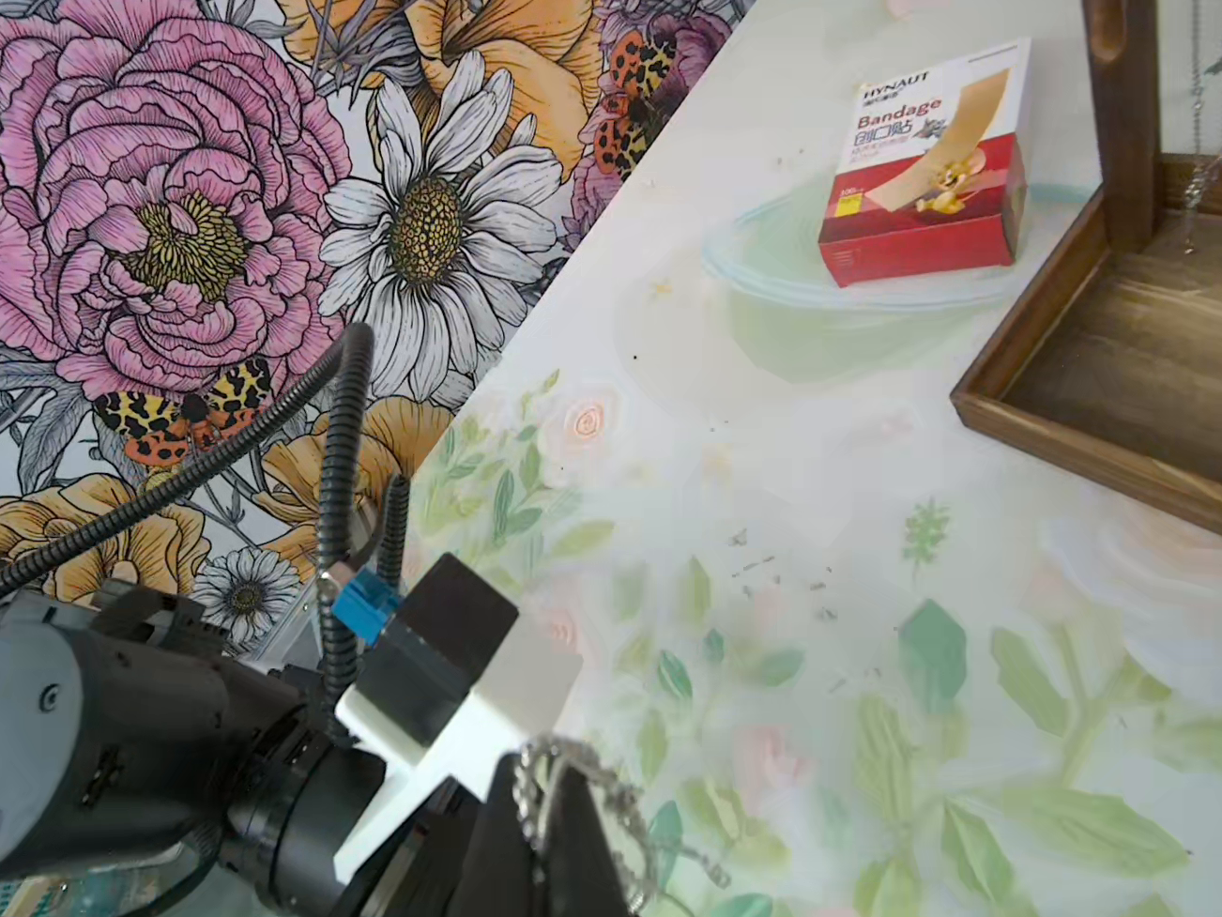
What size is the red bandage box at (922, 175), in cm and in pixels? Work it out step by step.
Actual span ~ 13.3 cm
Edges: (920, 272), (925, 69)
Span in the image = sqrt((925 - 920)**2 + (272 - 69)**2) = 203 px
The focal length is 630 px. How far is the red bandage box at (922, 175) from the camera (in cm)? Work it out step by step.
Distance = focal length * actual span / span in the image = 630 * 13.3 / 203 = 41.3 cm
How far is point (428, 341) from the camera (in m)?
0.721
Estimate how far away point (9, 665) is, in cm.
17.2
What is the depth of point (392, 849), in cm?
18.4
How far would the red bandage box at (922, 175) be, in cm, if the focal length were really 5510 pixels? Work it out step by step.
Distance = focal length * actual span / span in the image = 5510 * 13.3 / 203 = 361.0 cm
